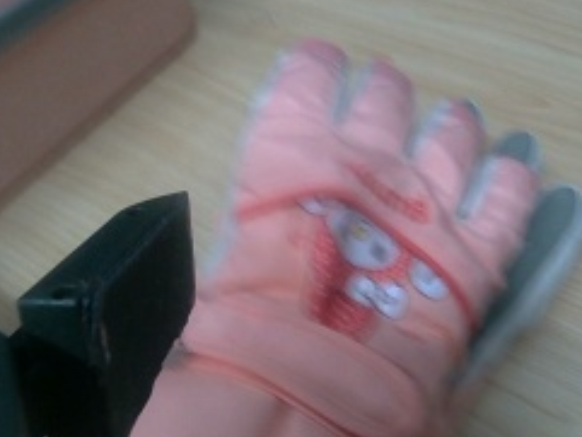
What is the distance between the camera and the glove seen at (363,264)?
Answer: 158 mm
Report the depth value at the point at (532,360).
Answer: 204 mm
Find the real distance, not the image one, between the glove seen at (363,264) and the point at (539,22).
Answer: 251 mm
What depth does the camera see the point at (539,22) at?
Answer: 317 mm
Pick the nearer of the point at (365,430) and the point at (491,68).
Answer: The point at (365,430)
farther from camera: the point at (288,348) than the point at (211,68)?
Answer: No
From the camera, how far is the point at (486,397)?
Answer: 200 mm
